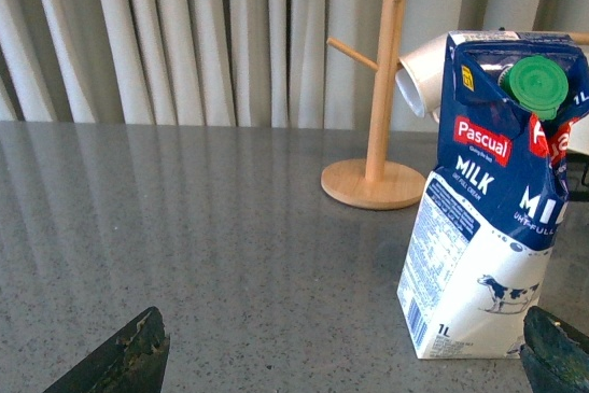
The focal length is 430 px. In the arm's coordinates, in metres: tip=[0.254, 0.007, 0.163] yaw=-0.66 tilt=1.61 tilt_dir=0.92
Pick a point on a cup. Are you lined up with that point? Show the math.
Cup: at (419, 81)
Spot straight below the gripper: below the image
Gap right in the image ≈ 0.113 m
Gap up in the image ≈ 0.367 m
Image right, in the arm's axes = (cos(yaw), sin(yaw)) = (cos(-0.66), sin(-0.66)) = (0.790, -0.613)
Image up, in the arm's axes = (-sin(yaw), cos(yaw)) = (0.613, 0.790)
Move = gap right × image right + gap up × image up = 0.113 × (0.790, -0.613) + 0.367 × (0.613, 0.790) = (0.314, 0.221) m
New position = tip + move = (0.254, 0.007) + (0.314, 0.221) = (0.568, 0.228) m
Length of the move = √(0.314² + 0.221²) = 0.384 m
Lined up (within 0.02 m)? 0.384 ≥ 0.02, so no
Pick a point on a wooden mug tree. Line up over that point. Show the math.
Wooden mug tree: at (370, 183)
Spot straight below the gripper: below the image
Gap right in the image ≈ 0.081 m
Gap up in the image ≈ 0.390 m
Image right, in the arm's axes = (cos(yaw), sin(yaw)) = (cos(-0.66), sin(-0.66)) = (0.790, -0.613)
Image up, in the arm's axes = (-sin(yaw), cos(yaw)) = (0.613, 0.790)
Move = gap right × image right + gap up × image up = 0.081 × (0.790, -0.613) + 0.390 × (0.613, 0.790) = (0.303, 0.258) m
New position = tip + move = (0.254, 0.007) + (0.303, 0.258) = (0.557, 0.265) m
Length of the move = √(0.303² + 0.258²) = 0.398 m
Lined up before moving (within 0.02 m)? 0.398 ≥ 0.02, so no
